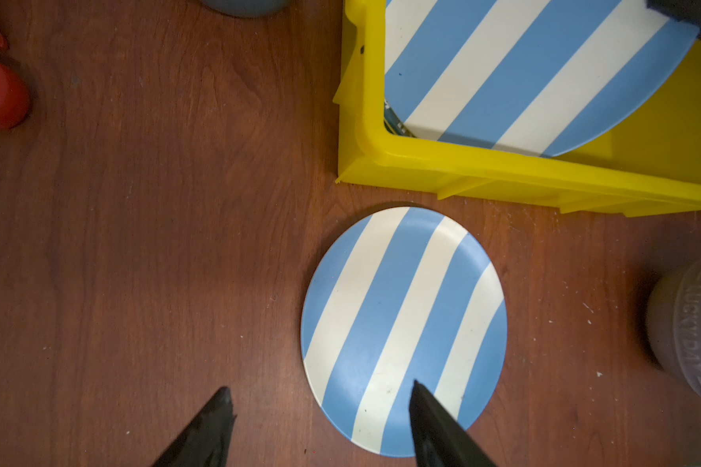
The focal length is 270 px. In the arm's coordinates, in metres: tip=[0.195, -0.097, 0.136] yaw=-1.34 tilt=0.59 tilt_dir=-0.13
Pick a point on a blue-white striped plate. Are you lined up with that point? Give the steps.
Blue-white striped plate: pixel (404, 309)
Going straight down, the gripper lands at: (283, 326)
Offset right in the picture: about 0.110 m
Offset up in the picture: about 0.008 m
Picture right, in the arm's axes = (cos(yaw), sin(yaw)) = (cos(-1.34), sin(-1.34)) = (0.229, -0.973)
Picture up, in the arm's axes = (-sin(yaw), cos(yaw)) = (0.973, 0.229)
Move = offset right * picture right + offset up * picture up = 0.110 * (0.229, -0.973) + 0.008 * (0.973, 0.229) = (0.033, -0.105) m
Target = tip + move = (0.195, -0.097) + (0.033, -0.105) = (0.228, -0.202) m
Distance to move = sqrt(0.033^2 + (-0.105)^2) = 0.110 m
Lined up (within 0.02 m)? 0.110 >= 0.02, so no
